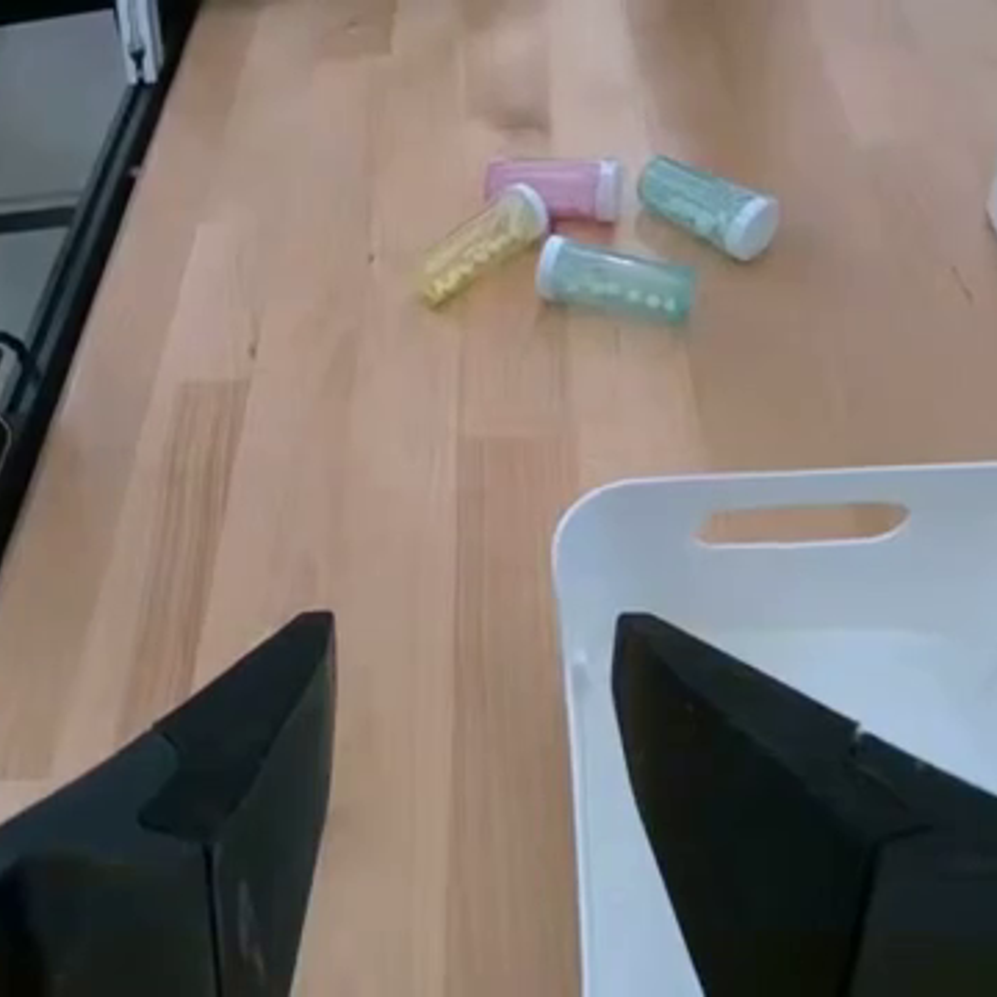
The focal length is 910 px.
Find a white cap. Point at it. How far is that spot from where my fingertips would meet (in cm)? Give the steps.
Where the fingertips would meet: pixel (485, 651), depth ≈ 10.9 cm
White cap: pixel (749, 234), depth ≈ 38.7 cm
Forward = object depth − fingertip depth = 38.7 − 10.9 = 27.8 cm
Right of the fingertips ≈ 14.0 cm
Down from the fingertips ≈ -13.1 cm
Total distance = √(forward² + right² + down²) = √(27.8² + 14.0² + (-13.1)²) = 33.8 cm
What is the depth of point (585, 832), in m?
0.26
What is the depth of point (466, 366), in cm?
39.0
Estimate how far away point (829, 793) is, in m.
0.07
